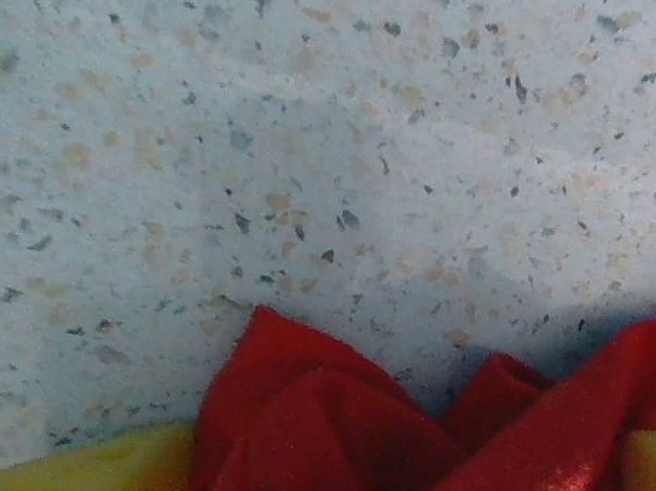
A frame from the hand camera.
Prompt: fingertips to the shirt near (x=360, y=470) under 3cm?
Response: yep

